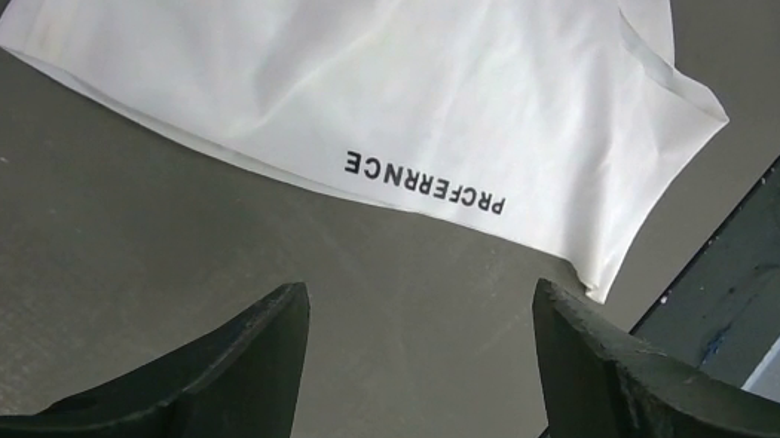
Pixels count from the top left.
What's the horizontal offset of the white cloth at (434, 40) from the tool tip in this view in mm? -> 5 millimetres right
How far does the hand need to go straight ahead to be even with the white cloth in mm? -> 113 millimetres
